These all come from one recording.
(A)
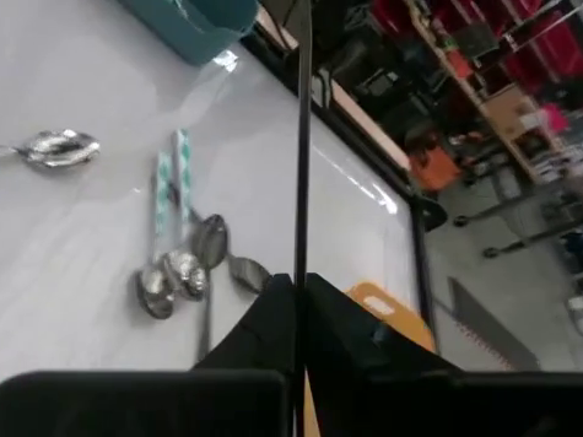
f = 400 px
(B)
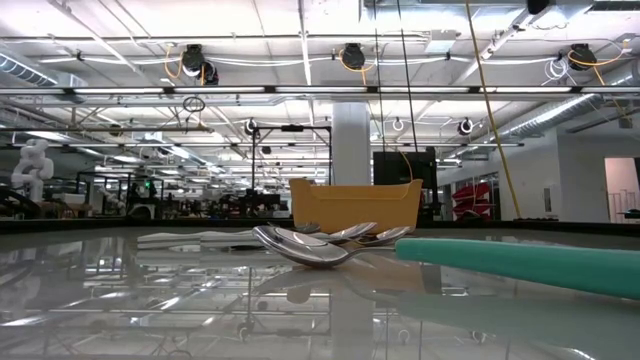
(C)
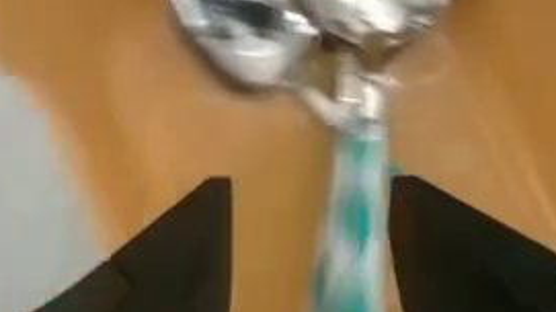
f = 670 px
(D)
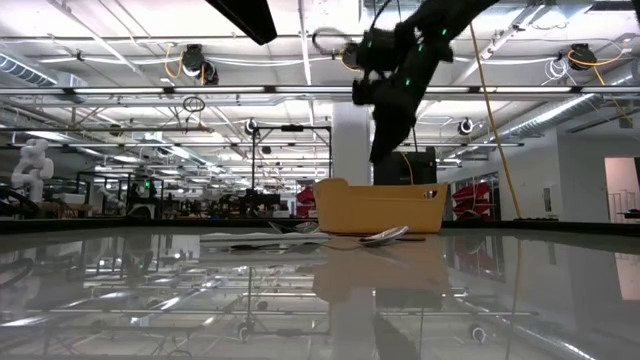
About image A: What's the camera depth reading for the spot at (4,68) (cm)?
32 cm
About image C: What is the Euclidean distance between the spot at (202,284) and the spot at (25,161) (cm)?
17 cm
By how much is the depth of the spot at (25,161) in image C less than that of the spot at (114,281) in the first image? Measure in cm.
9 cm
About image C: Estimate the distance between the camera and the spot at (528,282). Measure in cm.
7 cm
